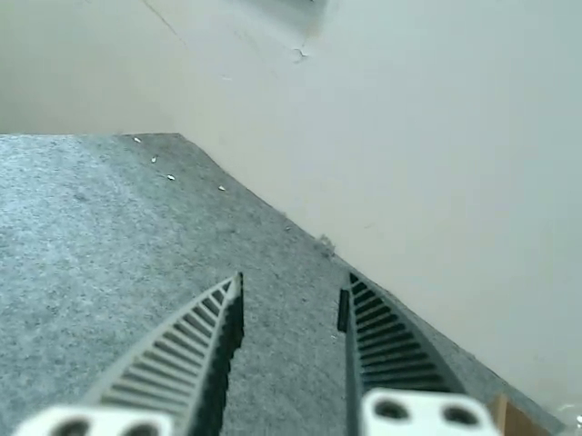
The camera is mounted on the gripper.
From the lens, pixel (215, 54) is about 25.0 in away.
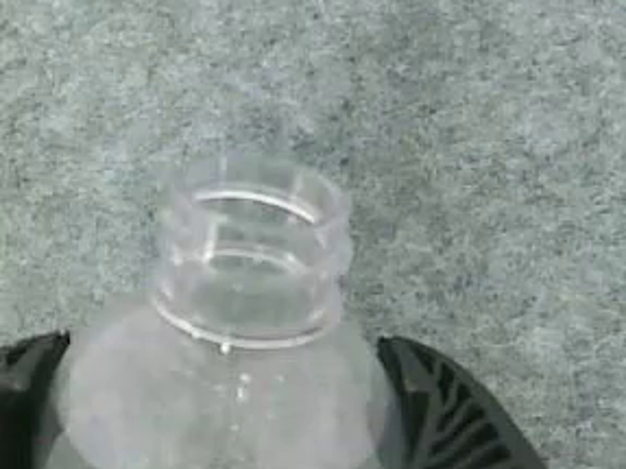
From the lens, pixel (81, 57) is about 9.6 in away.
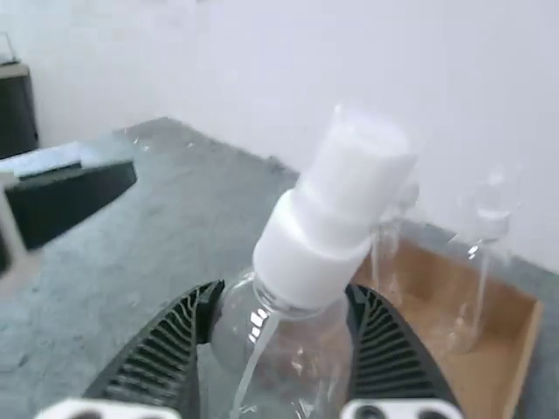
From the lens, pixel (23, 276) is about 5.8 in away.
